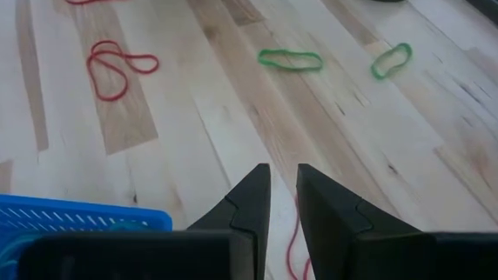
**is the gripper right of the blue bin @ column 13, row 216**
yes

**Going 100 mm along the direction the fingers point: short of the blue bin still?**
no

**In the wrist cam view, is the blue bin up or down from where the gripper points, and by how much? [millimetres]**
65 down

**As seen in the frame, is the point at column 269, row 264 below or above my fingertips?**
below

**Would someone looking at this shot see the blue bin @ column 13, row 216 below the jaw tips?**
yes

